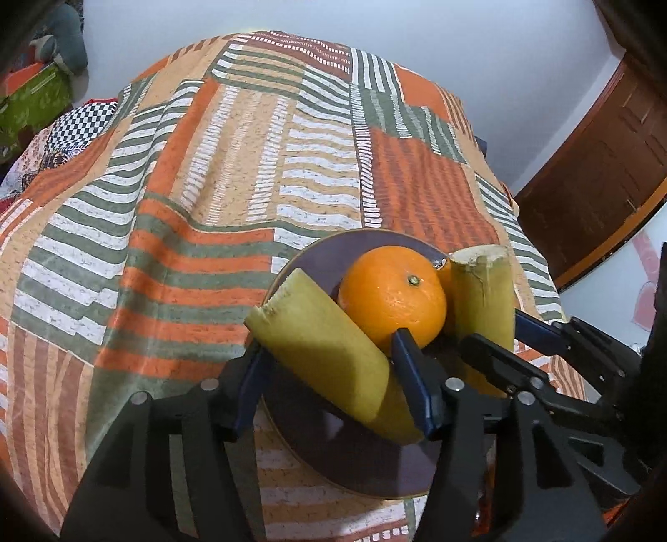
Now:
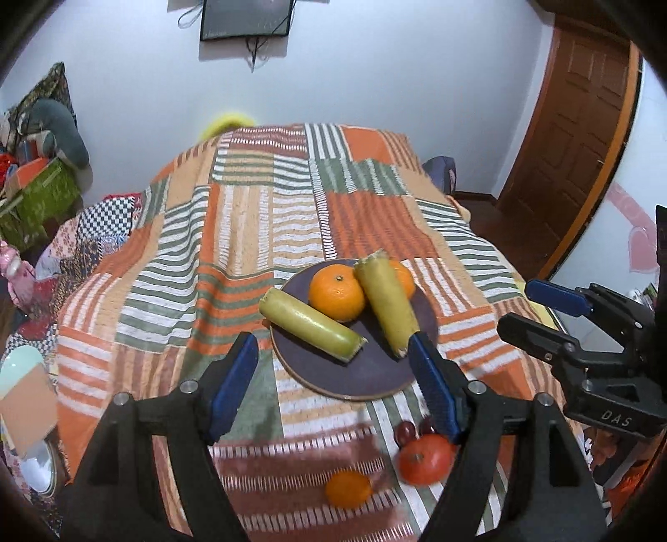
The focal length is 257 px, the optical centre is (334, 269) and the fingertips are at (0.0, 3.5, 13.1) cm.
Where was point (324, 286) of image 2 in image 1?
[384, 288]
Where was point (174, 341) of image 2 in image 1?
[78, 346]
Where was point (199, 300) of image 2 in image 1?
[128, 271]
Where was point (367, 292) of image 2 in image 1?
[462, 315]
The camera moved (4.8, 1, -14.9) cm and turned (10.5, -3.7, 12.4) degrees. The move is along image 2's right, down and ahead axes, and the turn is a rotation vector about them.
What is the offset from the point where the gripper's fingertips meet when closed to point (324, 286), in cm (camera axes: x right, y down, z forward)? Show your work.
Match in image 1: (384, 288)
Lens distortion: small
Without the rotation = (384, 288) rotated by (-10.5, 3.7, -12.4) degrees = (411, 323)
Disparity in x = 411 - 324 = 87 px
Pixels from centre = 411 - 334 = 77 px
Depth = (focal length × move right - pixels from centre × move ahead) / disparity = (257 × 4.8 - 77 × (-14.9)) / 87 = (1233.6 - (-1147.3)) / 87 = 2380.9 / 87 = 27.4 cm
Right of the camera = (x - centre x) × depth / focal length = (324 - 334) × 27.4 / 257 = -1.1 cm
Down from the camera = (y - centre y) × depth / focal length = (286 - 269) × 27.4 / 257 = 1.8 cm
From the fingertips = (right, down, depth) - fingertips = (-1.1, 1.8, 27.4) - (0.0, 3.5, 13.1) = (-1.1, -1.7, 14.3) cm
Would closing now pinch that exact spot? no
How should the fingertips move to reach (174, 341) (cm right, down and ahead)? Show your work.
Match in image 1: (78, 346)
Lens distortion: too large to triangulate
Depth ≈ 22.9 cm
Right of the camera ≈ -17.2 cm
Down from the camera ≈ 7.8 cm
From the fingertips = (right, down, depth) - fingertips = (-17.2, 7.8, 22.9) - (0.0, 3.5, 13.1) = (-17.2, 4.3, 9.8) cm
Would closing now pinch that exact spot? no
